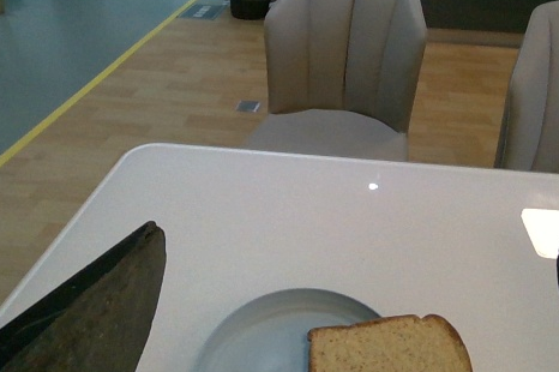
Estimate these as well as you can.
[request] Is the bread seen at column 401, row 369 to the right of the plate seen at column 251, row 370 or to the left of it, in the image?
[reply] right
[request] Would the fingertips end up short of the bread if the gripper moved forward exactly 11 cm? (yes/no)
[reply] yes
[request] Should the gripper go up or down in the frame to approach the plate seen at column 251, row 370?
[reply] down
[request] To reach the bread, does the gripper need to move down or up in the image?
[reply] down
